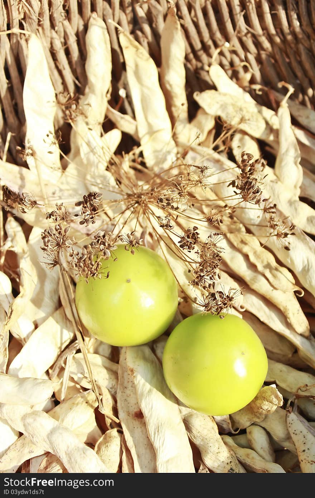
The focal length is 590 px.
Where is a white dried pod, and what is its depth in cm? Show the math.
Pixel: (40, 116)
Opposite edges: (33, 34), (45, 178)
Span in pixels = sqrt((45 - 33)^2 + (178 - 34)^2) = 144 px
Physical span ≈ 9.7 cm
Distance = focal length * physical span / span in pixels = 590 * 9.7 / 144 = 39.7 cm
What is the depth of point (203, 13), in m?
0.426
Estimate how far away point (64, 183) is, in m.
0.394
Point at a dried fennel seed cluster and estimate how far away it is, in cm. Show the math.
Pixel: (159, 223)
Opposite edges: (8, 207), (293, 225)
Span in pixels = sqrt((293 - 8)^2 + (225 - 207)^2) = 286 px
Physical span ≈ 17.4 cm
Distance = focal length * physical span / span in pixels = 590 * 17.4 / 286 = 35.9 cm
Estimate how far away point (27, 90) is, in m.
0.390
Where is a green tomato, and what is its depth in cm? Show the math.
Pixel: (214, 363)
Opposite edges: (168, 339), (260, 387)
Span in pixels = sqrt((260 - 168)^2 + (387 - 339)^2) = 104 px
Physical span ≈ 5.9 cm
Distance = focal length * physical span / span in pixels = 590 * 5.9 / 104 = 33.5 cm
